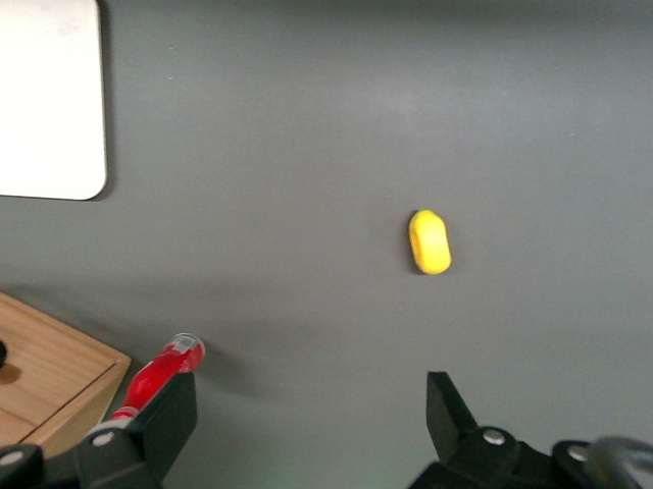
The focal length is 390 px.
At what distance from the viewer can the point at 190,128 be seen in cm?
50.5

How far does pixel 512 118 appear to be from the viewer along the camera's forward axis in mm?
505

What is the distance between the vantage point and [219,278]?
1.790ft

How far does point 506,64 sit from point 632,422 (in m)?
0.562

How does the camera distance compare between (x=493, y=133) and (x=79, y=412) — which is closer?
(x=79, y=412)

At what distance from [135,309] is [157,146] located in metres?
0.231

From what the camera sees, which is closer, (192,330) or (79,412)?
(79,412)

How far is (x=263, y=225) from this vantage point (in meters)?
0.530

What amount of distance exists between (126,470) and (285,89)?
19.01 inches

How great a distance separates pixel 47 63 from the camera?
488 mm

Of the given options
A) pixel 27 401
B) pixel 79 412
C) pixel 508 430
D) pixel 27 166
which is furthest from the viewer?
pixel 508 430

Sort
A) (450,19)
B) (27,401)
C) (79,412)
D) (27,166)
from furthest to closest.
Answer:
(27,166)
(450,19)
(79,412)
(27,401)

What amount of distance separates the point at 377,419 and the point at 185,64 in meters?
0.560

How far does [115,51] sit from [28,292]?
1.164 feet

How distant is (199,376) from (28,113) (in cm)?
41.9

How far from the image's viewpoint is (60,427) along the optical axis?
1.365 ft

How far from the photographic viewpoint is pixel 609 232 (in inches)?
21.07

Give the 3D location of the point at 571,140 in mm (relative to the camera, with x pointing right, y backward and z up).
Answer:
(315, -511, 138)

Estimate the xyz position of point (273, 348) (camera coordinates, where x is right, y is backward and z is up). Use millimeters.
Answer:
(-83, -567, -150)

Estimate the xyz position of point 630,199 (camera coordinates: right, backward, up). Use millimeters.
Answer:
(404, -527, 62)

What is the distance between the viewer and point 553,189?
52.3cm

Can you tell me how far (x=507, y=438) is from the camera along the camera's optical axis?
92 millimetres
